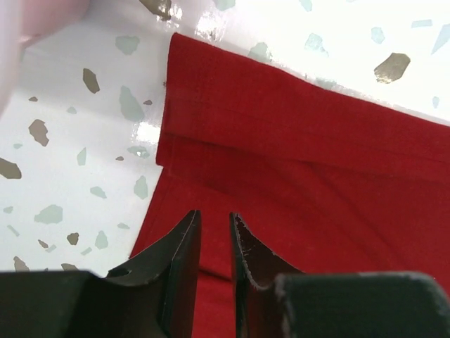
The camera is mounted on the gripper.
**Question:** Does the hand's line of travel pass the red cloth located at (336, 177) at a distance of 40mm or less? Write 1 for yes and 0 for no.
**Answer:** 0

**Question:** gripper pushed 10mm where it points... still short of the red cloth located at (336, 177)? Write 1 for yes and 0 for no.
**Answer:** 1

